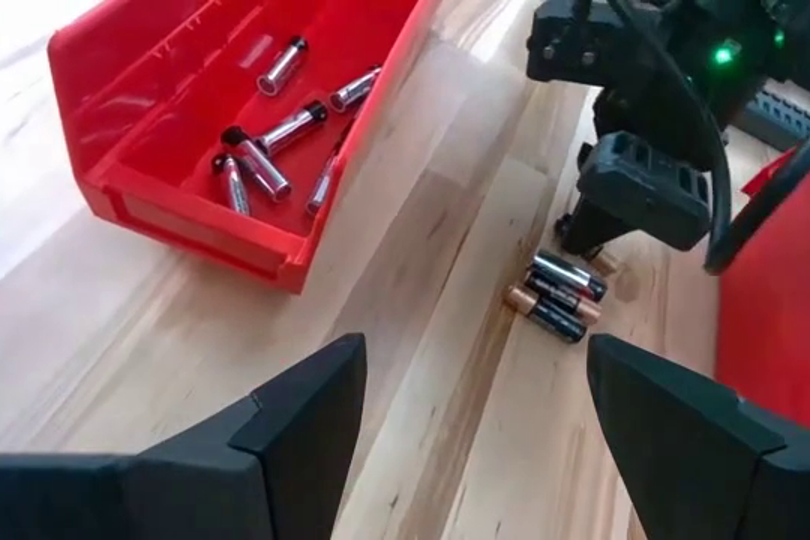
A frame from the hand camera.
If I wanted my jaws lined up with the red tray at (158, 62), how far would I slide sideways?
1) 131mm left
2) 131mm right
1
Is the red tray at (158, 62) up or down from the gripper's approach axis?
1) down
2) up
2
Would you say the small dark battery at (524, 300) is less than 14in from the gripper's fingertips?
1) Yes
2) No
1
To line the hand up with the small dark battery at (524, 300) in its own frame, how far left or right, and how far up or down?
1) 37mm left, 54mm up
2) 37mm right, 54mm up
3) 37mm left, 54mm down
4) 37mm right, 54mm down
4
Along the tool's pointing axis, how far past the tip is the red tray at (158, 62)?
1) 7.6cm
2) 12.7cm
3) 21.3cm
2
